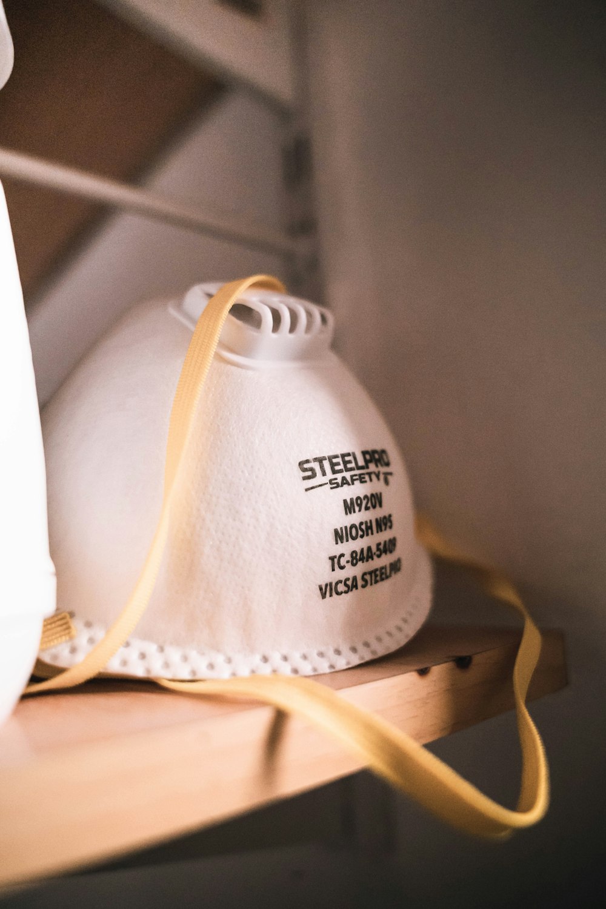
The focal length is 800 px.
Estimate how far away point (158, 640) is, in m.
0.21
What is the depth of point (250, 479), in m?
0.21
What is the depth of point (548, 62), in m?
0.28
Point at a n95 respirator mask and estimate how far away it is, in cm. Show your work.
Position in the image: (248, 530)
Edges: (98, 343), (498, 834)
Span in pixels = √((498 − 98)² + (834 − 343)²) = 633 px
True span ≈ 17.0 cm
Depth = focal length × true span ÷ span in pixels = 800 × 17.0 ÷ 633 = 21.5 cm
